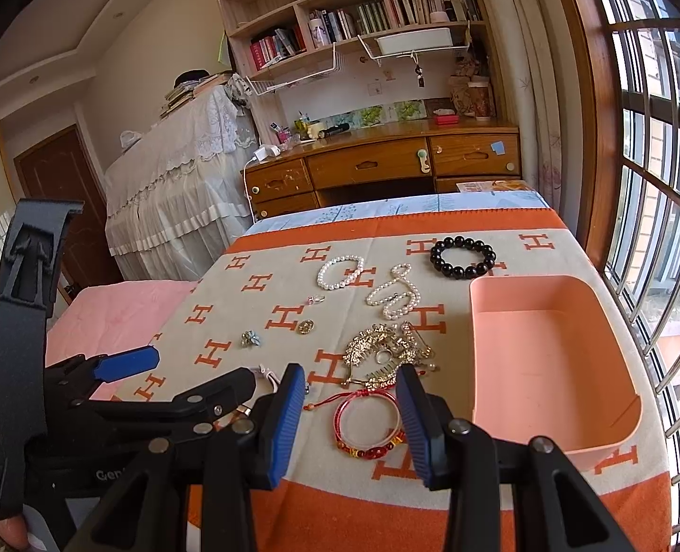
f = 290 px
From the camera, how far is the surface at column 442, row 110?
The camera is 122cm from the surface at column 442, row 110.
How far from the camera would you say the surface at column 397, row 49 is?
I'd say 91cm.
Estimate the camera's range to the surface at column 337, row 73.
It's about 130cm away.
